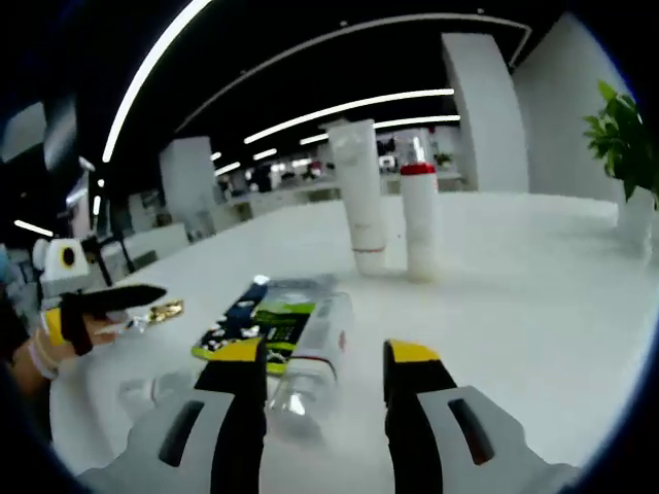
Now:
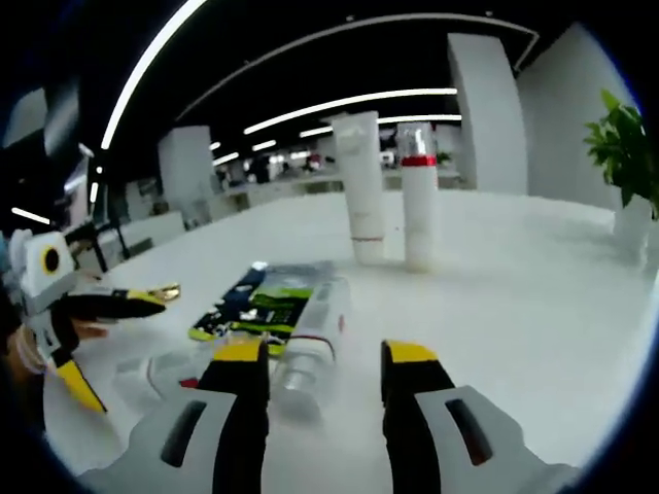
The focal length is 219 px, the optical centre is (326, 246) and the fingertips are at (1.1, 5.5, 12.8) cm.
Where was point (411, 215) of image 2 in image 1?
[412, 224]
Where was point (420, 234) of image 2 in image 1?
[421, 243]
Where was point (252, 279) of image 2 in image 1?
[254, 294]
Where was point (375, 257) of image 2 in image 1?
[377, 268]
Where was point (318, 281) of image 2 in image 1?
[319, 297]
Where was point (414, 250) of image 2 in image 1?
[416, 258]
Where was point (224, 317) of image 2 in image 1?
[227, 334]
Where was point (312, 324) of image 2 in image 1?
[313, 344]
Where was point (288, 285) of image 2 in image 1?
[290, 300]
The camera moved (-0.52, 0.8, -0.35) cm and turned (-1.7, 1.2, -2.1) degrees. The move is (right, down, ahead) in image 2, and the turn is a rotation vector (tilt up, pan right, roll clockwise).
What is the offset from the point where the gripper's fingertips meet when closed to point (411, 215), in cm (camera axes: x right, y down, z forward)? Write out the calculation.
Same point in image 1: (412, 224)
Lens distortion: small
Without the rotation = (412, 224) rotated by (1.7, -1.2, 2.1) degrees = (408, 221)
Shift in y = 221 - 215 = 6 px, too small to triangulate
Depth by eye ≈ 22.4 cm
Right of the camera ≈ 9.2 cm
Down from the camera ≈ -3.4 cm
Offset = (right, down, depth) - fingertips = (9.2, -3.4, 22.4) - (1.1, 5.5, 12.8) = (8.1, -8.9, 9.6) cm
Would closing now pinch that exact spot? no
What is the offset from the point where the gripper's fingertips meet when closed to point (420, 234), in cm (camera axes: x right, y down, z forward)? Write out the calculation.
Same point in image 1: (421, 243)
Lens distortion: small
Without the rotation = (421, 243) rotated by (1.7, -1.2, 2.1) degrees = (416, 240)
Shift in y = 240 - 234 = 6 px, too small to triangulate
Depth by eye ≈ 22.9 cm
Right of the camera ≈ 10.5 cm
Down from the camera ≈ -1.4 cm
Offset = (right, down, depth) - fingertips = (10.5, -1.4, 22.9) - (1.1, 5.5, 12.8) = (9.4, -6.9, 10.1) cm
Would closing now pinch that exact spot? no
